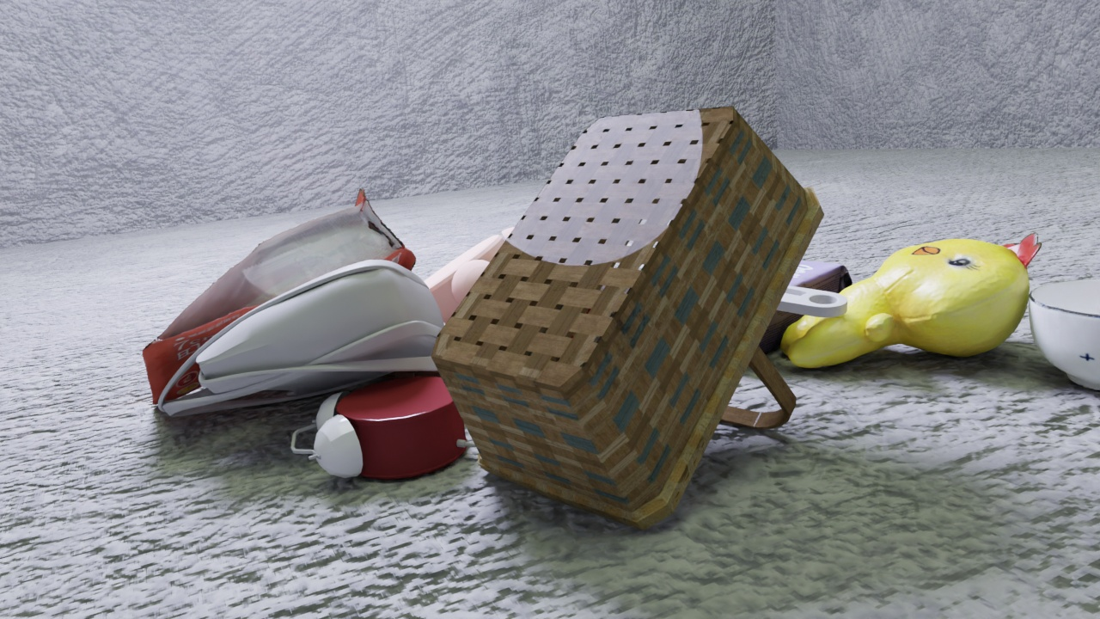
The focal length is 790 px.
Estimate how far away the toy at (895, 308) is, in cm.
63.5
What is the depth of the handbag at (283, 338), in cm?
62.5
